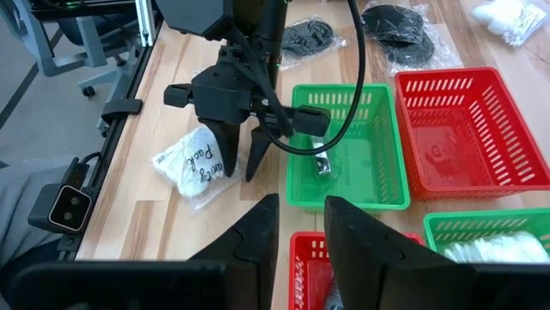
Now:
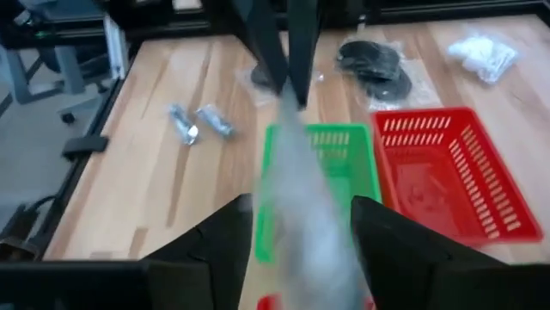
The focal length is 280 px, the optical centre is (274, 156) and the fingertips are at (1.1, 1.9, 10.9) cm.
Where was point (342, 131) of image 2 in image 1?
[365, 91]
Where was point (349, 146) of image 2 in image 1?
[371, 106]
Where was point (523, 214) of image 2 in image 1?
[538, 167]
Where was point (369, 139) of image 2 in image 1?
[392, 100]
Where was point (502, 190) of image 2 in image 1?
[519, 146]
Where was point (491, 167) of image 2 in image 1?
[509, 125]
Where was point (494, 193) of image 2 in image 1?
[511, 149]
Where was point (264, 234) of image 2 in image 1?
[293, 181]
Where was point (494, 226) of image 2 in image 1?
[508, 178]
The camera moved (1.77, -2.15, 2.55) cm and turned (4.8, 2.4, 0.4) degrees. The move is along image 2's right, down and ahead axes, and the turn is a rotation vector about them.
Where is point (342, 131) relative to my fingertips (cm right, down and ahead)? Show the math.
Match in image 1: (365, 91)
Lens distortion: small
Without the rotation = (365, 91) rotated by (-4.8, -2.4, -0.4) degrees = (351, 115)
Shift in y = 115 - 131 = -16 px
Pixels from centre = 115 - 156 = -41 px
Depth = (focal length × move down - pixels from centre × move ahead) / shift = (280 × (-2.15) - (-41) × 2.55) / (-16) = (-602 - (-104.55)) / (-16) = -497.45 / (-16) = 31.1 cm
Right of the camera = (x - centre x) × depth / focal length = (342 - 274) × 31.1 / 280 = 7.6 cm
Down from the camera = (y - centre y) × depth / focal length = (131 - 156) × 31.1 / 280 = -2.8 cm
Offset = (right, down, depth) - fingertips = (7.6, -2.8, 31.1) - (1.1, 1.9, 10.9) = (6.5, -4.7, 20.2) cm
Would closing now pinch that exact spot? no
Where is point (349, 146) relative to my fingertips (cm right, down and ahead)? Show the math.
Match in image 1: (371, 106)
Lens distortion: small
Without the rotation = (371, 106) rotated by (-4.8, -2.4, -0.4) degrees = (357, 130)
Shift in y = 130 - 146 = -16 px
Pixels from centre = 130 - 156 = -26 px
Depth = (focal length × move down - pixels from centre × move ahead) / shift = (280 × (-2.15) - (-26) × 2.55) / (-16) = (-602 - (-66.3)) / (-16) = -535.7 / (-16) = 33.5 cm
Right of the camera = (x - centre x) × depth / focal length = (349 - 274) × 33.5 / 280 = 9.0 cm
Down from the camera = (y - centre y) × depth / focal length = (146 - 156) × 33.5 / 280 = -1.2 cm
Offset = (right, down, depth) - fingertips = (9.0, -1.2, 33.5) - (1.1, 1.9, 10.9) = (7.9, -3.1, 22.6) cm
Would closing now pinch that exact spot? no
